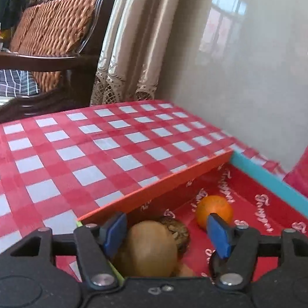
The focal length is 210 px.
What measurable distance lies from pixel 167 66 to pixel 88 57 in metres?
0.267

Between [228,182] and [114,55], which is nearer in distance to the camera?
[228,182]

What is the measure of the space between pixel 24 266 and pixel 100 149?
27.3 cm

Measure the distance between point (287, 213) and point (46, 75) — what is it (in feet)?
2.995

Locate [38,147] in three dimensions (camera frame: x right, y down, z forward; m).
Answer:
(-0.170, -0.011, 0.288)

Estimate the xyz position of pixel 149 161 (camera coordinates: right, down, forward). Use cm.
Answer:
(-0.7, 1.1, 32.4)

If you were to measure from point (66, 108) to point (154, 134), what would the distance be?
46.0 cm

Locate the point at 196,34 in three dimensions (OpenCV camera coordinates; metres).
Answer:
(0.117, -0.349, 0.557)

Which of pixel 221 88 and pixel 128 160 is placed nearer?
pixel 128 160

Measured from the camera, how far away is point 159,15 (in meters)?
0.530

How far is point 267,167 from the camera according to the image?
0.396 m

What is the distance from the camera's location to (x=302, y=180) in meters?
0.318

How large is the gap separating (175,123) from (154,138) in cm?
10.8

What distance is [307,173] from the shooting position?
31.0 centimetres

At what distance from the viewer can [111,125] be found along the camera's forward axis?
401 mm

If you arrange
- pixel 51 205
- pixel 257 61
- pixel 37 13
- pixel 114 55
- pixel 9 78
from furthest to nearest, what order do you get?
pixel 37 13 > pixel 9 78 > pixel 114 55 > pixel 257 61 > pixel 51 205

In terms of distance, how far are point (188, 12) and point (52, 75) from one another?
53.6cm

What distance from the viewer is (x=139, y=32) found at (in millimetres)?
557

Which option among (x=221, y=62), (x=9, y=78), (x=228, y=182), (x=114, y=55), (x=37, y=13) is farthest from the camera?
(x=37, y=13)

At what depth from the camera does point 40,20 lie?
103.4 centimetres

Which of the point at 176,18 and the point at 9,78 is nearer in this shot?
the point at 176,18

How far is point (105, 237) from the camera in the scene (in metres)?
0.091

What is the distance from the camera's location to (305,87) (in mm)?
386
